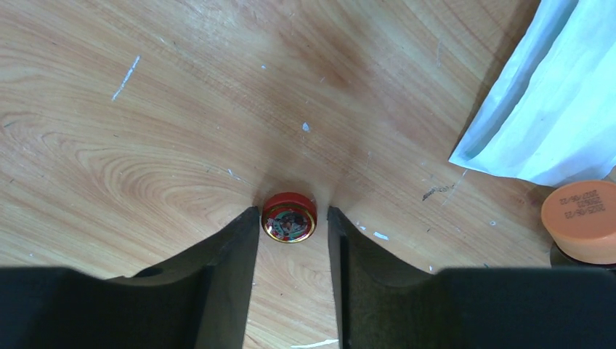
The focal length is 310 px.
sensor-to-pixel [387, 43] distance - 10.8 centimeters
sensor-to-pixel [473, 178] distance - 13.8 centimeters
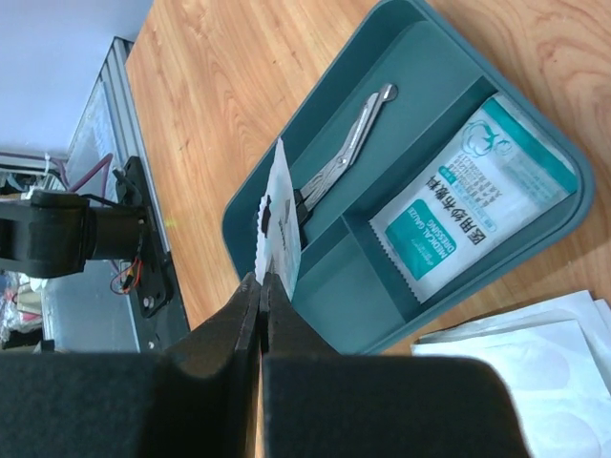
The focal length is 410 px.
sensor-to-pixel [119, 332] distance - 54.0 centimeters
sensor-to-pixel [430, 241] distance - 22.7 centimeters
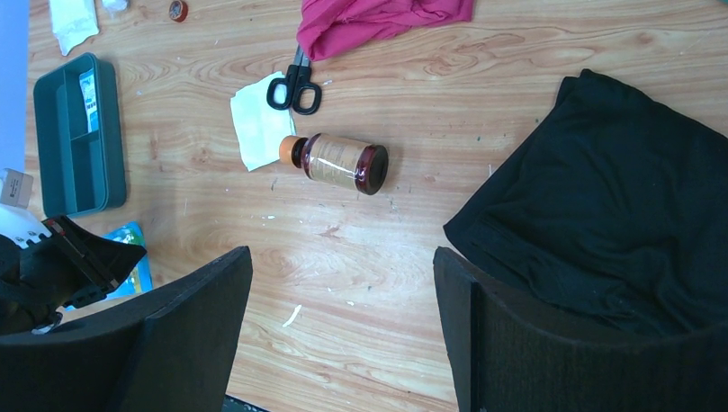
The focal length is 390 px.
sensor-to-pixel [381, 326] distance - 36.1 centimeters
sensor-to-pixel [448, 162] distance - 33.4 centimeters
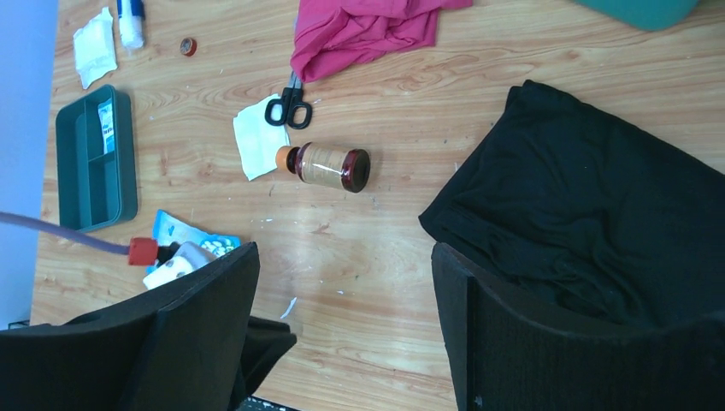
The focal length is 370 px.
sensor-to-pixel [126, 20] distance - 54.9 centimeters
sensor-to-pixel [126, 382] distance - 6.6 centimeters
